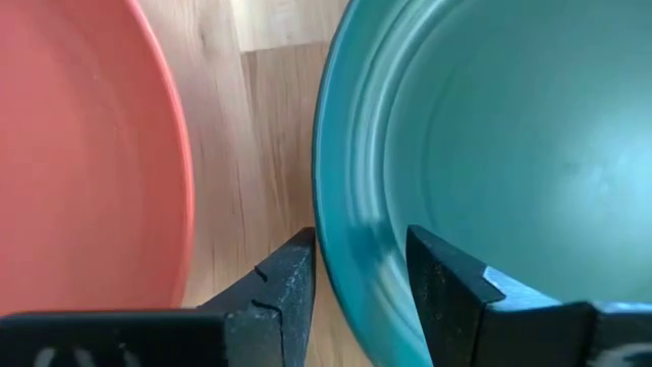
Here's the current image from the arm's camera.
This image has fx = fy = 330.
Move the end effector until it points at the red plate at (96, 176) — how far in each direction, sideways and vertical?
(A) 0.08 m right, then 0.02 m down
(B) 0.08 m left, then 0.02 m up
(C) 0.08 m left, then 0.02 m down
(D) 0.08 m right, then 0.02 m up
B
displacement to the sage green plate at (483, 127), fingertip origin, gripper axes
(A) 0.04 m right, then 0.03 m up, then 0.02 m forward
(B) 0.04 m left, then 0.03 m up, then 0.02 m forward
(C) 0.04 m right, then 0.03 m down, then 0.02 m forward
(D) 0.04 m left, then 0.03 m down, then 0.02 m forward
A
